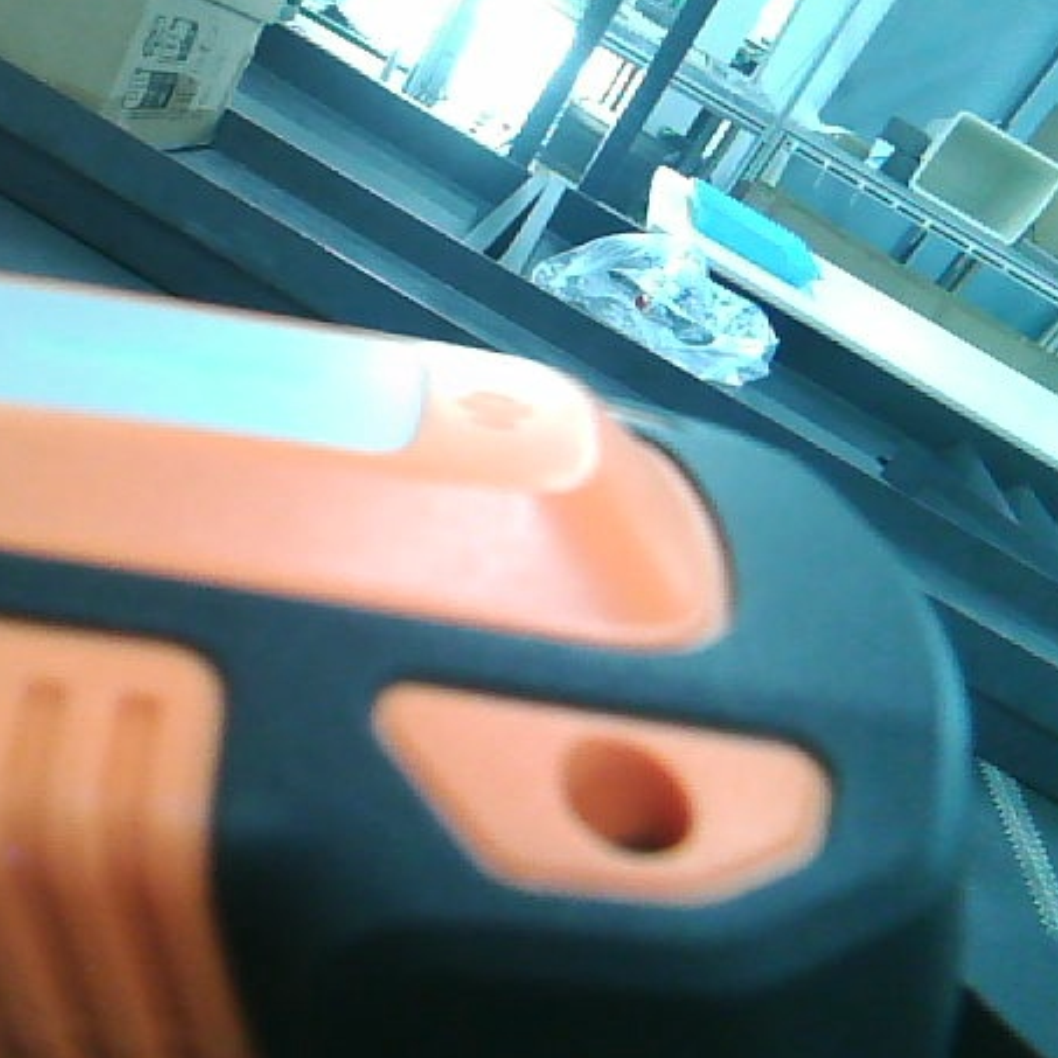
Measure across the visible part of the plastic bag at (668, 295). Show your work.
Actual size ≈ 27.1 cm
Edge pixels: (581, 245), (771, 354)
Apparent size = √((771 - 581)² + (354 - 245)²) = 219 px
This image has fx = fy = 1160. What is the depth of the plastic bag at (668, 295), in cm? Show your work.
Depth = focal length · actual size / apparent size = 1160 · 27.1 / 219 = 143.5 cm
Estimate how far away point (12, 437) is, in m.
0.069
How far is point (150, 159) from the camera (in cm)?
71.1
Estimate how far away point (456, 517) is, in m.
0.069
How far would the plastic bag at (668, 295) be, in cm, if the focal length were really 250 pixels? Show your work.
Depth = focal length · actual size / apparent size = 250 · 27.1 / 219 = 30.9 cm
